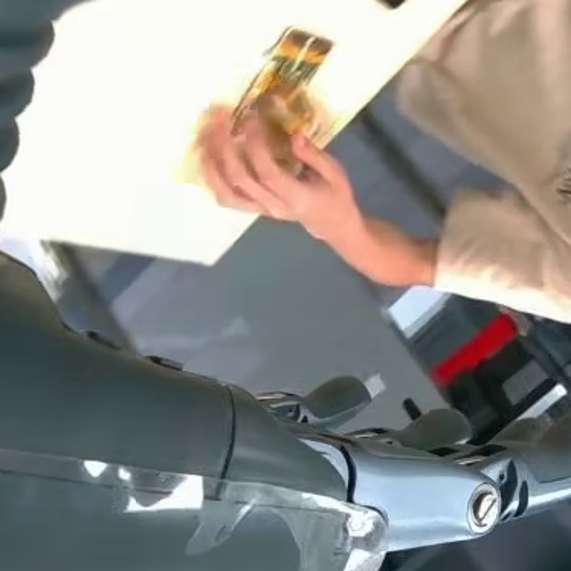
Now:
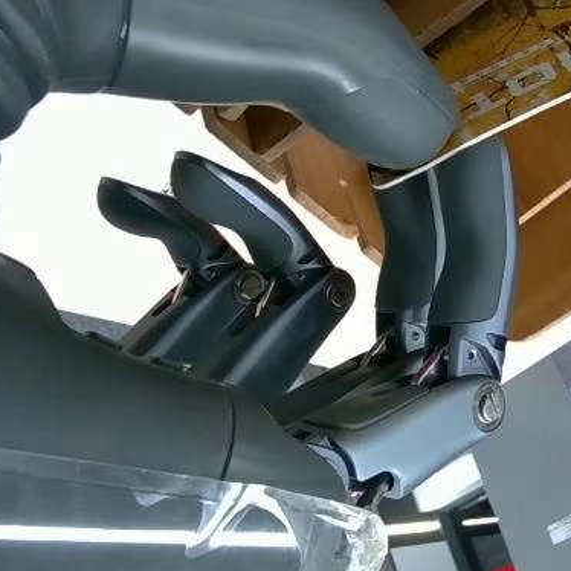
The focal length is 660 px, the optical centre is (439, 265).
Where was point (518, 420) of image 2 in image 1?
[314, 309]
